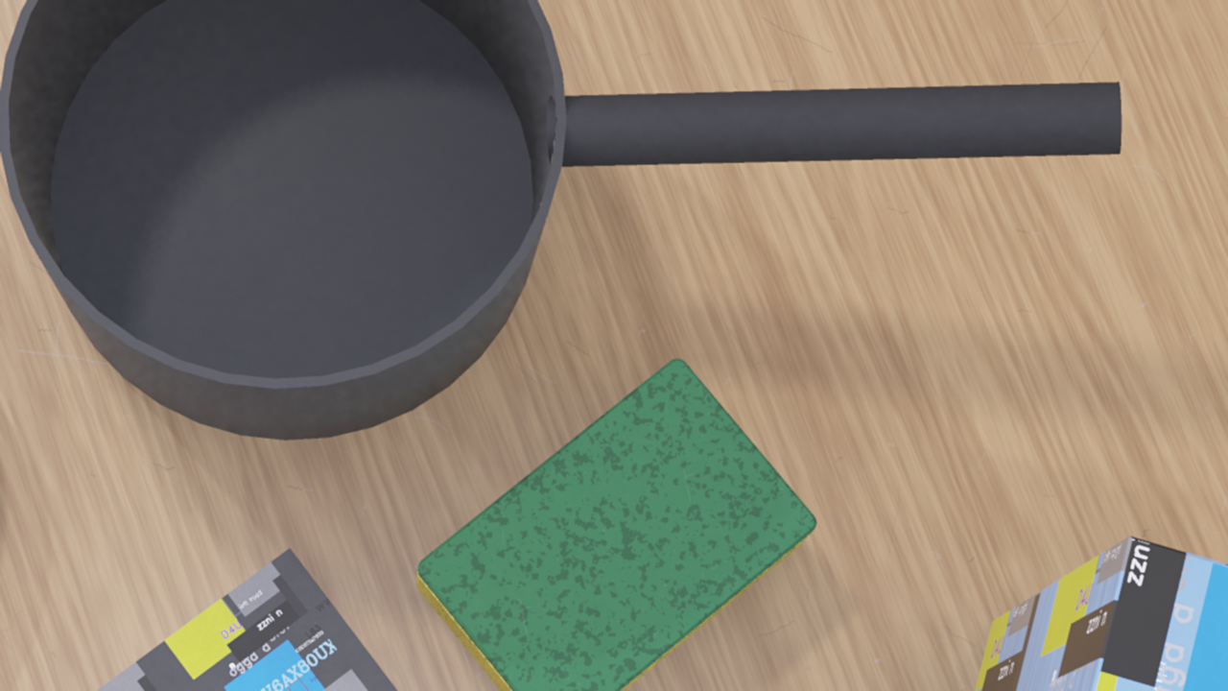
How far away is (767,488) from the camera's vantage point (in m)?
0.926

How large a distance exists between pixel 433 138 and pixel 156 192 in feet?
0.305

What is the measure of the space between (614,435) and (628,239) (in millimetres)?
83

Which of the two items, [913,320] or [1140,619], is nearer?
[1140,619]

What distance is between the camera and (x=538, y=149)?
3.111 ft

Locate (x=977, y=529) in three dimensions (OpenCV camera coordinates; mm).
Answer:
(120, 61, 967)

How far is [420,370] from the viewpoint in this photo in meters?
0.897

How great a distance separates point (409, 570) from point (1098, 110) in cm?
26.6

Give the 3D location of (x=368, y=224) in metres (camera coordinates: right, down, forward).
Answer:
(-0.081, -0.040, 0.970)

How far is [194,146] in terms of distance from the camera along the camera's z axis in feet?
3.185

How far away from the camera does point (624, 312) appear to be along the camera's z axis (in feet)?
3.196

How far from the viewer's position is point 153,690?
2.955ft

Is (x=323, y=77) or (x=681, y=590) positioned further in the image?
(x=323, y=77)

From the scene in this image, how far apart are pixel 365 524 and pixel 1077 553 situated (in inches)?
9.24

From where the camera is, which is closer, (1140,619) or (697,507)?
(1140,619)

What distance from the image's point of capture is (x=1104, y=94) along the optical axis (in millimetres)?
872

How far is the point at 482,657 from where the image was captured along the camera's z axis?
92.2 centimetres

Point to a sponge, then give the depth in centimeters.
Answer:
[616,544], 91.9 centimeters
